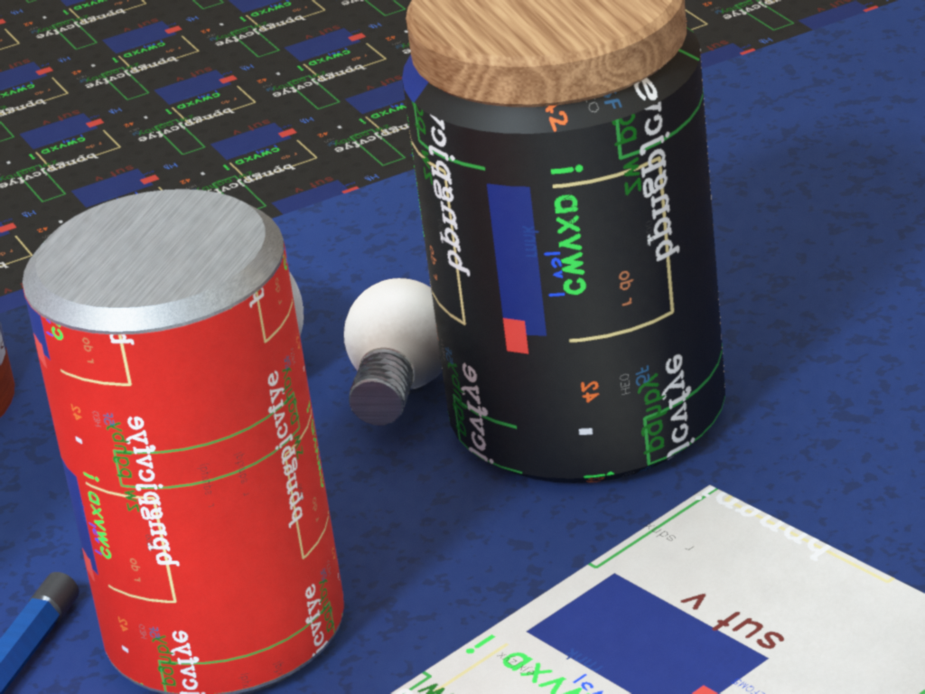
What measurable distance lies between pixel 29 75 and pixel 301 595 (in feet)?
7.976

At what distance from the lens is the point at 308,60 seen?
3063 mm

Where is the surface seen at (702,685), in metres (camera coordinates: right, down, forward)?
(0.062, 0.087, 0.735)

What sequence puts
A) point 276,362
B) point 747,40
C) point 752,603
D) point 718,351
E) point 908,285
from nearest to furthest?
point 276,362 → point 752,603 → point 718,351 → point 908,285 → point 747,40

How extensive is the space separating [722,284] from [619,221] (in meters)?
0.140

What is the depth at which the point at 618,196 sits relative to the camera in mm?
764

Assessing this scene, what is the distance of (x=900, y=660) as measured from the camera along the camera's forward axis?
73.5cm

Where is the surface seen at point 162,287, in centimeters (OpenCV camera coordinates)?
(-7.3, -1.4, 69.5)

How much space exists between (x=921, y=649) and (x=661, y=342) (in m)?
0.116

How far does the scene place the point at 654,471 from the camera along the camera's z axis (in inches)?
32.24

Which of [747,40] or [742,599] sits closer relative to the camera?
[742,599]

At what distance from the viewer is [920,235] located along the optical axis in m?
0.913

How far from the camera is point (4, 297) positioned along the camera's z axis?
2707 millimetres

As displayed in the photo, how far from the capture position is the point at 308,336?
0.902m

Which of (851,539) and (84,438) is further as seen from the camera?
(851,539)

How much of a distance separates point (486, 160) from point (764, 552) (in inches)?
5.20

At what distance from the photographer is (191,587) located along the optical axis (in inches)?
28.68
